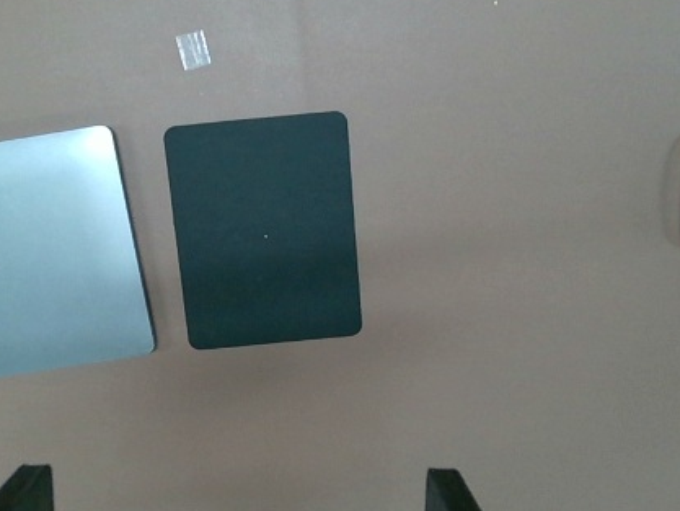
> Checking: how far is point x=679, y=327 from my camera right now?
(A) 1342 mm
(B) 637 mm
(C) 302 mm
(D) 2826 mm
(B) 637 mm
> Checking: how far is point x=591, y=337 from my camera right now?
(A) 1066 mm
(B) 1810 mm
(C) 370 mm
(D) 629 mm
(D) 629 mm
> Checking: how far is point x=569, y=64 from my camera right now?
(A) 215 mm
(B) 574 mm
(C) 351 mm
(D) 937 mm
(B) 574 mm
